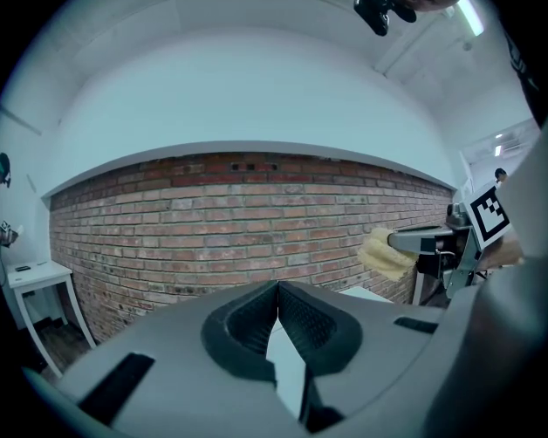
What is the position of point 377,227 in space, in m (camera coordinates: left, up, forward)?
(-0.660, -0.055, 0.714)

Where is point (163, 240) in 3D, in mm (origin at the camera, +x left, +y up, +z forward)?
(522, -103, 517)

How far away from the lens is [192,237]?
21.37 inches

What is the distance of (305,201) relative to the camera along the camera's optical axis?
641 millimetres

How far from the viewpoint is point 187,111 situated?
433 mm

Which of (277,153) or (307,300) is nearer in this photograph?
(307,300)

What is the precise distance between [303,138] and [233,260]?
0.623 meters

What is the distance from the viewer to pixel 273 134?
1.606ft

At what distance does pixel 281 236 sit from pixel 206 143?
20.48 inches

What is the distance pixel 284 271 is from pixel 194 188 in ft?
1.917

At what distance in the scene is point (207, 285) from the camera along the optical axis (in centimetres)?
53.7

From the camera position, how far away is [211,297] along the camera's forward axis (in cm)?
7.4

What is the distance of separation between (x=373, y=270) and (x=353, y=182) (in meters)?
0.570

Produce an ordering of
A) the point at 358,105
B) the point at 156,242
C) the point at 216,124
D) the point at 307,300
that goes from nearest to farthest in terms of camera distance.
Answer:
the point at 307,300 < the point at 216,124 < the point at 156,242 < the point at 358,105

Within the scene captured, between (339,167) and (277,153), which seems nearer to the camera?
(277,153)

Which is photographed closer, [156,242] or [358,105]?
[156,242]

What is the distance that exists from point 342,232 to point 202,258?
715 millimetres

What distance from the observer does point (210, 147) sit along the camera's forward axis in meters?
0.488

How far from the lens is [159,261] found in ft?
1.657

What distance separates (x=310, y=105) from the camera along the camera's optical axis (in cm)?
53.5

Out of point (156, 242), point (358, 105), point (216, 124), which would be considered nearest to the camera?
point (216, 124)

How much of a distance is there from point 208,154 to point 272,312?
69.8 cm

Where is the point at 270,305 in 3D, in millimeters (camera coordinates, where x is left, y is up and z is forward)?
(3, -70, 96)
